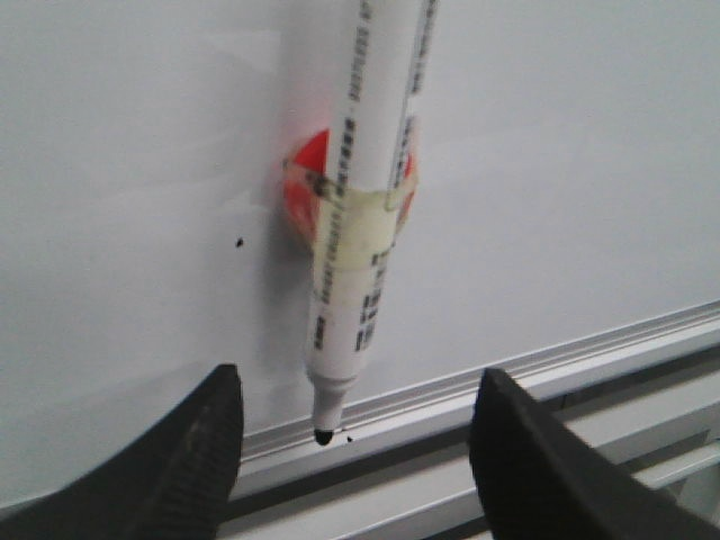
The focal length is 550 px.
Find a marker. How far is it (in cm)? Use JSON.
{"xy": [384, 50], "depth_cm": 8.9}
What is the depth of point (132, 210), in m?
0.11
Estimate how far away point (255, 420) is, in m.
0.15
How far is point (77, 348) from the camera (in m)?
0.12
